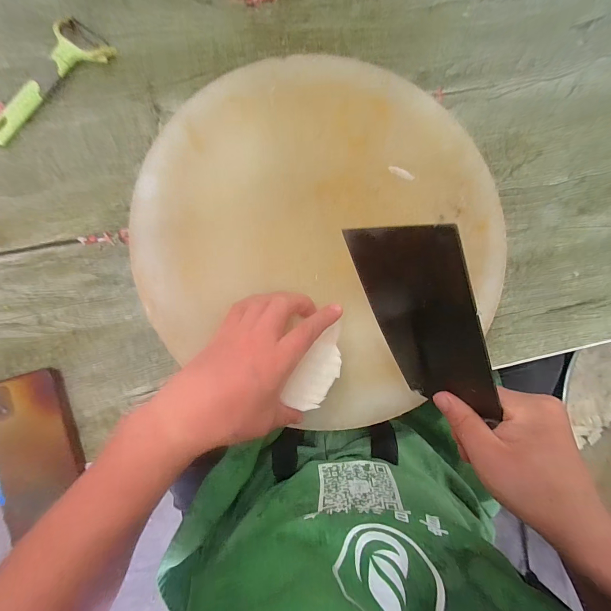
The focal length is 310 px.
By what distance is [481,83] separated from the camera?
1.354 feet

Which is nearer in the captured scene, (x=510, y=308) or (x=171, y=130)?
(x=171, y=130)

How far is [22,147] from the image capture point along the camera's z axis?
13.22 inches

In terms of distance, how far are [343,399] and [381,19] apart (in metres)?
0.469

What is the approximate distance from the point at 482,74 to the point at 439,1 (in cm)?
11.2

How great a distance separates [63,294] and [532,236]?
0.559 metres

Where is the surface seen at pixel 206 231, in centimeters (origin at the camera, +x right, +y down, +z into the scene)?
(-10.2, -7.6, 32.4)

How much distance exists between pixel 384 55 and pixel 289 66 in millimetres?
136

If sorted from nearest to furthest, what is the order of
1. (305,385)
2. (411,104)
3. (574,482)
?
(574,482)
(305,385)
(411,104)

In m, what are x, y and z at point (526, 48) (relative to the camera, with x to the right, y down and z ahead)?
(0.300, -0.348, 0.426)

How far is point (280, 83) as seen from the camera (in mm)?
345

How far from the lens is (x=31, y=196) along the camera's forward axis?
1.088ft

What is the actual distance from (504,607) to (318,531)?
0.123 m

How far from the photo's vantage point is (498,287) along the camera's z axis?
36.6 cm

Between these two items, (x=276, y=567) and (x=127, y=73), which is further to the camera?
(x=127, y=73)

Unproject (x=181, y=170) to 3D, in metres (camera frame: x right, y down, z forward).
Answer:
(-0.128, -0.139, 0.324)

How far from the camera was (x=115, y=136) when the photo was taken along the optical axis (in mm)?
349

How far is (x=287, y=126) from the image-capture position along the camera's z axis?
0.344m

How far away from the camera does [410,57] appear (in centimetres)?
40.2

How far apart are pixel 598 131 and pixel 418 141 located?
283mm

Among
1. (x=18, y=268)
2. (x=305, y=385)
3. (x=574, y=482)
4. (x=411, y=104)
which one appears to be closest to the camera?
(x=574, y=482)

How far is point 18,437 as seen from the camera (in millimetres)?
310
